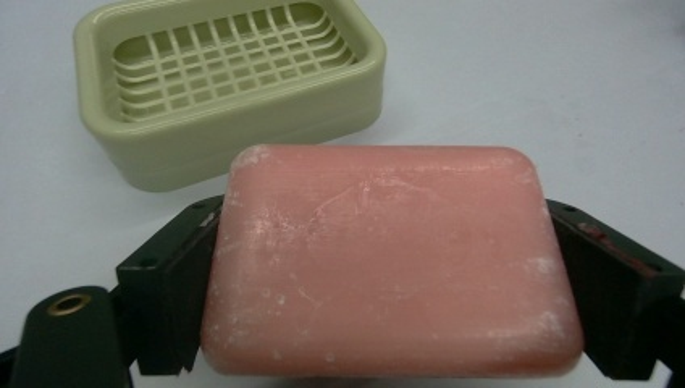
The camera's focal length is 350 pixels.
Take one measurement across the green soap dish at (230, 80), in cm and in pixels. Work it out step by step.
Physical size ≈ 11.8 cm
Edges: (79, 96), (382, 96)
Size in the image = 382 - 79 = 303 px
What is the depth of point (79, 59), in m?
0.139
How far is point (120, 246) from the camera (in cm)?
13.3
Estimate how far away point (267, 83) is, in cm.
16.4
